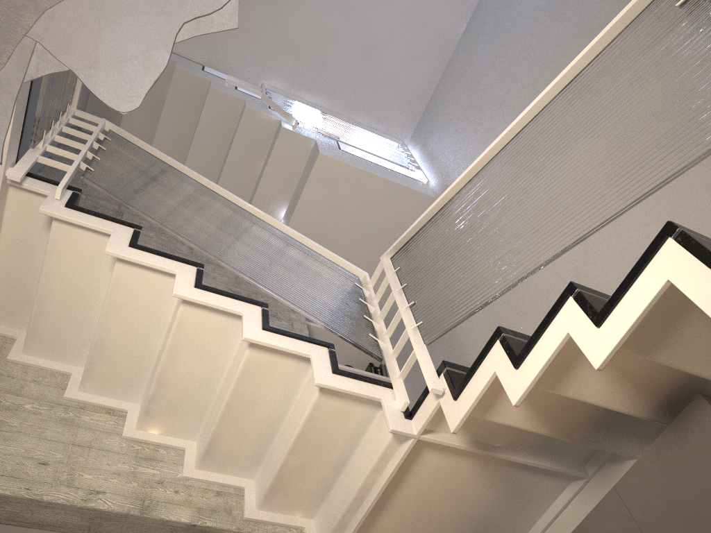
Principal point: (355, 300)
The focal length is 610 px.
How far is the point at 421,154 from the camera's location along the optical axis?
5572mm

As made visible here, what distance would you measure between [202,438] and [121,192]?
1.21 meters

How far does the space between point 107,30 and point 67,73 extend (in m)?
2.57

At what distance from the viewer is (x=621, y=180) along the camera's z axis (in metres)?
1.64

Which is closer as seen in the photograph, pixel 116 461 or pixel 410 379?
pixel 116 461

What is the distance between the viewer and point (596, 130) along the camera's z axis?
1.80 meters

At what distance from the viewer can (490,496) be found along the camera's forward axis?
273 centimetres

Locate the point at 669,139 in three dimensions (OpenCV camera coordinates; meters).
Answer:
(0.78, -0.40, 1.53)

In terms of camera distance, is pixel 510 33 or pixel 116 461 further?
pixel 510 33

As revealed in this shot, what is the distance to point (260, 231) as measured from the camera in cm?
315

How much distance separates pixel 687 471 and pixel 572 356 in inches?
19.7

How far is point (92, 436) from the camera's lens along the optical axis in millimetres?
2773

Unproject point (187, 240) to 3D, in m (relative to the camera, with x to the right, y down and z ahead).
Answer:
(-0.75, -0.27, 2.75)

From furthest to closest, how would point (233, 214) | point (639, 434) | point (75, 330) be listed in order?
1. point (233, 214)
2. point (75, 330)
3. point (639, 434)

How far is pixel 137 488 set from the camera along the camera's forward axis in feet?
8.70

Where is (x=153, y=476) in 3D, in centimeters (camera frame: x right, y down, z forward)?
(-90, 79, 274)

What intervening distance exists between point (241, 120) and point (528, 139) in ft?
10.7

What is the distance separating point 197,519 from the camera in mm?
2653

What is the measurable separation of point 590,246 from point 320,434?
1.67 meters

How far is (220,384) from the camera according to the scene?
9.22ft

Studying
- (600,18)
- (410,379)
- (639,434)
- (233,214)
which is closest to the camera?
(639,434)

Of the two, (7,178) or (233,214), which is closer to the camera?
(7,178)

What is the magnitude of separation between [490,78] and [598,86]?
3.06 meters
